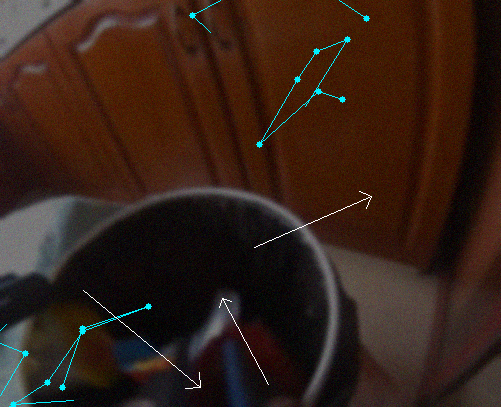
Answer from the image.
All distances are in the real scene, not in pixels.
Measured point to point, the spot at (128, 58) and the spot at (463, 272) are 85.4cm apart.
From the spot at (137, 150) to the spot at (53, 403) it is 76.2cm.
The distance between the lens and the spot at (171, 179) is 84.1cm.
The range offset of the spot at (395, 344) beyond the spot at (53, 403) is 44.2cm.
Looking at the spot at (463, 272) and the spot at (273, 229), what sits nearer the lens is the spot at (273, 229).
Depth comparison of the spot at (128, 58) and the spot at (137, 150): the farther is the spot at (137, 150).
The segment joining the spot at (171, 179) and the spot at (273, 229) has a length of 68.8cm.
